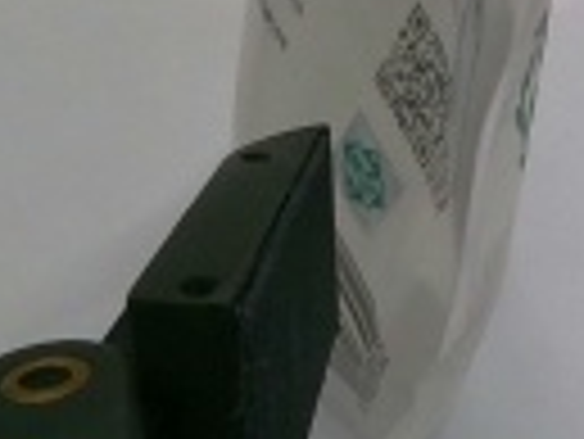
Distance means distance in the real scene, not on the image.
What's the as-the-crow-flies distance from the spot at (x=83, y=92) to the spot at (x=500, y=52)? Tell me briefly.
I get 5 inches.
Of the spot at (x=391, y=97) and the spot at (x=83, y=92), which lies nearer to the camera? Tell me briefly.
The nearer one is the spot at (x=391, y=97).
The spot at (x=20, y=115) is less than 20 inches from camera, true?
yes
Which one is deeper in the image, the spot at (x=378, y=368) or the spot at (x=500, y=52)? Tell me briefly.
The spot at (x=378, y=368) sits farther back.
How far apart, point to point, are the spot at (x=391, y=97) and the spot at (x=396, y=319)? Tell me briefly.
My estimate is 1 inch.
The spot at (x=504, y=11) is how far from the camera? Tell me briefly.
4 inches from the camera.
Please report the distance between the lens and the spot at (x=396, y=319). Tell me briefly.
Roughly 5 inches.
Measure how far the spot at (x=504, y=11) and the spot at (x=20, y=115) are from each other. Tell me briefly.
I'd say 5 inches.
